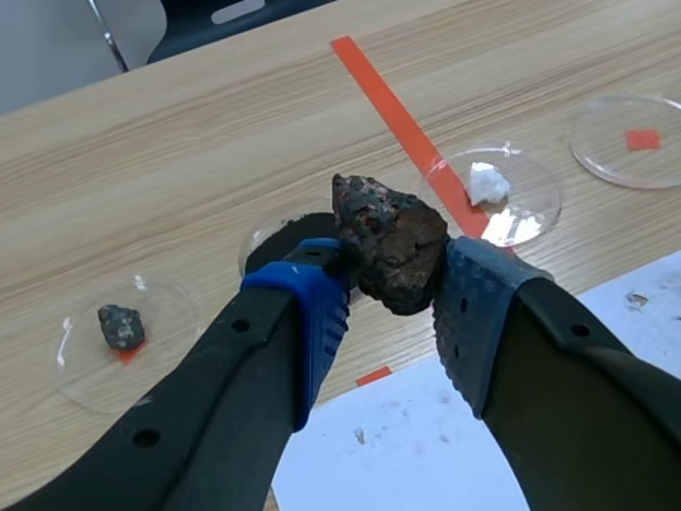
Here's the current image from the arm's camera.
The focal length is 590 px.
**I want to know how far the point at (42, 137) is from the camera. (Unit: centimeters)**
49.8 centimeters

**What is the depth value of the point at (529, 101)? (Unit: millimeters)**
441 millimeters

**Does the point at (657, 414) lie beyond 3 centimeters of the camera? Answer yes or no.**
Yes

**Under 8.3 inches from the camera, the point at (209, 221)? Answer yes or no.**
No

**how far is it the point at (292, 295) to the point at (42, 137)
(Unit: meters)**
0.466 meters

